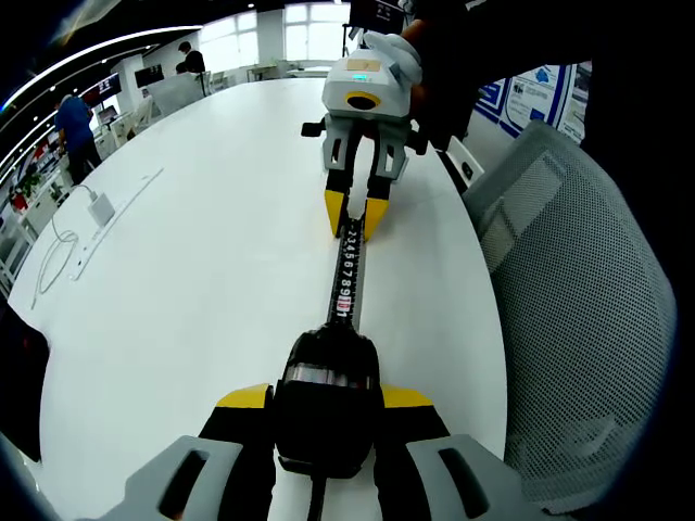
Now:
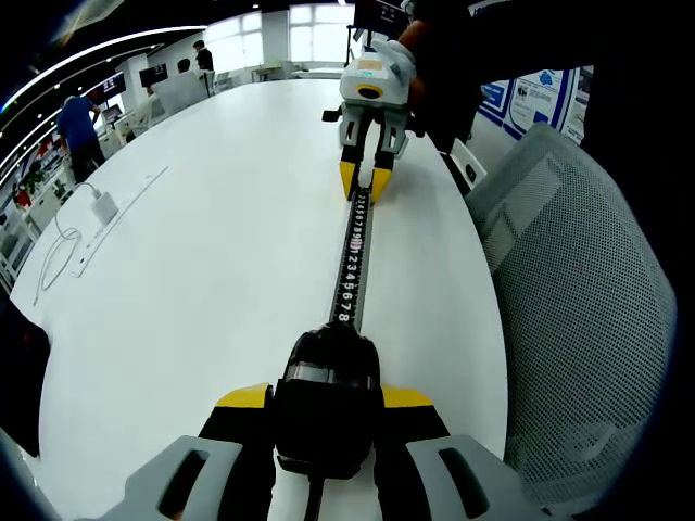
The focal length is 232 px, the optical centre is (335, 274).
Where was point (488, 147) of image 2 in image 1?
[484, 144]
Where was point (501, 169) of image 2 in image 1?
[498, 167]
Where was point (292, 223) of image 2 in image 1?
[289, 224]
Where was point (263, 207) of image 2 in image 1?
[259, 209]
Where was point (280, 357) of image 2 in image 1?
[279, 359]
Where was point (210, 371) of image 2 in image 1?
[209, 375]
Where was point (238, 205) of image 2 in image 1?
[234, 207]
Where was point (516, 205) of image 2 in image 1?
[514, 203]
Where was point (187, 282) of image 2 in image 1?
[184, 286]
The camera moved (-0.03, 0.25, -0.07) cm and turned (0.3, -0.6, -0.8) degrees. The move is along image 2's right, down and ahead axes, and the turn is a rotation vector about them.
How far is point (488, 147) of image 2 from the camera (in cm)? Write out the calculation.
In image 1: (484, 144)
Lens distortion: too large to triangulate
Estimated depth ≈ 127.9 cm
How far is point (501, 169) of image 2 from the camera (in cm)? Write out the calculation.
In image 1: (498, 167)
Lens distortion: too large to triangulate
Estimated depth ≈ 25.6 cm
